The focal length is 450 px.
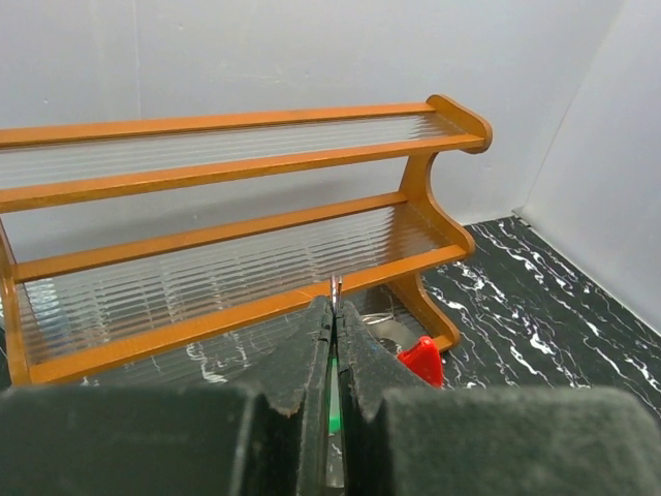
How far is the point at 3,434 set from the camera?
0.103 feet

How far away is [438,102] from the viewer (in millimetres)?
550

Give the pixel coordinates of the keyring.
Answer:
(422, 360)

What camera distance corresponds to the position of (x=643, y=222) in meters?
0.787

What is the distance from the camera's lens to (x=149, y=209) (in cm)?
58.4

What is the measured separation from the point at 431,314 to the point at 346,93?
0.336m

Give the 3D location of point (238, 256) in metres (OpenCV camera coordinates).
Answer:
(-0.103, 0.010, 0.504)

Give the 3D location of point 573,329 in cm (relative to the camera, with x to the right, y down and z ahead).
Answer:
(40.1, 13.3, 72.0)

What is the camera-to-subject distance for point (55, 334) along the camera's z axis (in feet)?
1.254

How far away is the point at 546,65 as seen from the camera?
30.41 inches

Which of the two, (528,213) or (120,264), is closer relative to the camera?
(120,264)

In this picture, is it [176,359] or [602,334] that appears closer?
[176,359]

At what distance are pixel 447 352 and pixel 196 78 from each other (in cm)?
48.8

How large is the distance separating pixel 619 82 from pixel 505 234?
33.6cm

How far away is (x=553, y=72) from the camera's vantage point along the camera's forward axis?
0.790 meters

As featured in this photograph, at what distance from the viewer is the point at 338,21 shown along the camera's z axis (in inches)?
21.82

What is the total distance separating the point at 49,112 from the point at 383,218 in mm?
403

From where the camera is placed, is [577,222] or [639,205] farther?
[577,222]
